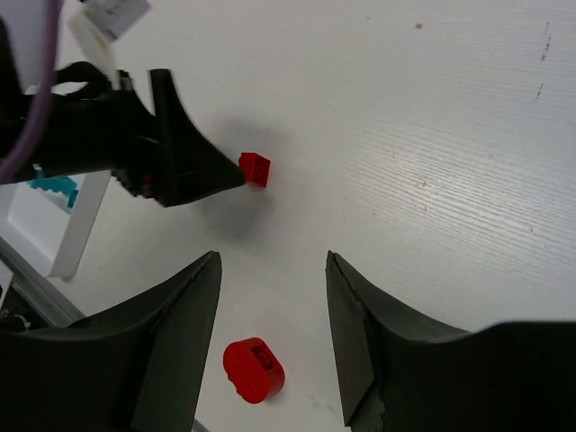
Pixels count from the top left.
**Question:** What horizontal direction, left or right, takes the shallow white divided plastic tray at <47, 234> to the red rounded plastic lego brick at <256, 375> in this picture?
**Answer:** right

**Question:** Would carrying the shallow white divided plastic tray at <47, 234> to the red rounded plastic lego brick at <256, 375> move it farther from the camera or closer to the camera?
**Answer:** closer

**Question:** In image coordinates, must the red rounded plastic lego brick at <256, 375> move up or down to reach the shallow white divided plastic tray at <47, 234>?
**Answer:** up

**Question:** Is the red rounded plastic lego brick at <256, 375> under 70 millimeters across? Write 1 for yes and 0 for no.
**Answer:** 1

